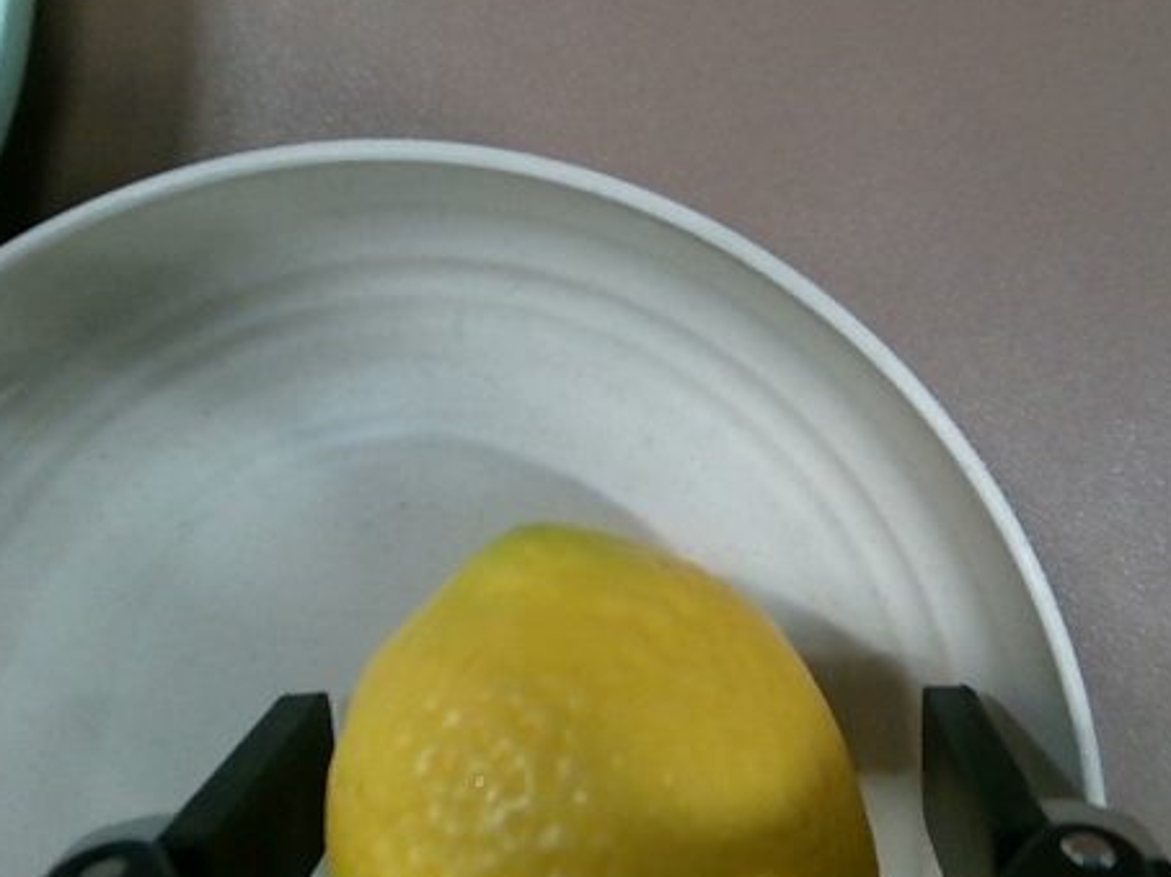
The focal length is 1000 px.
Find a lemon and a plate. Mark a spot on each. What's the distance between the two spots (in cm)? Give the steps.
Lemon: pixel (590, 756), depth ≈ 9.8 cm
Plate: pixel (182, 446), depth ≈ 15.3 cm
Difference across the image ≈ 7.3 cm
Depth difference = 15.3 − 9.8 = 5.5 cm
Total distance = √(difference across the image² + depth difference²) = √(7.3² + 5.5²) = 9.1 cm
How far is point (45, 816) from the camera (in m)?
0.151
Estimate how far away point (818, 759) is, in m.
0.109
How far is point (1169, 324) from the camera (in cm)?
16.1
